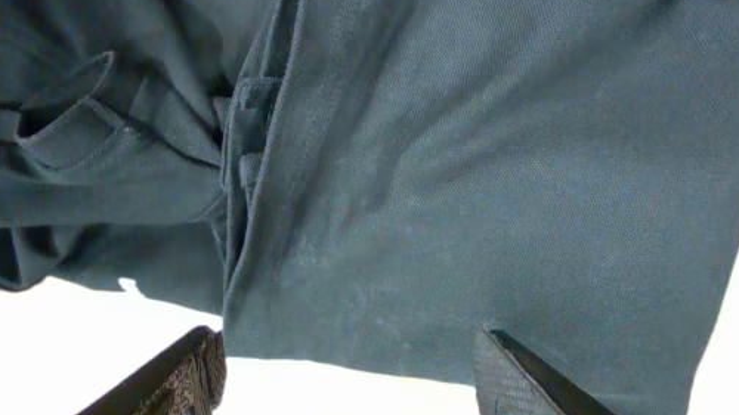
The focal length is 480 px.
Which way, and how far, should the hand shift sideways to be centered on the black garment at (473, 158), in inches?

right: 1.7 inches

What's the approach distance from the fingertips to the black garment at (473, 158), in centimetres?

8.8 centimetres

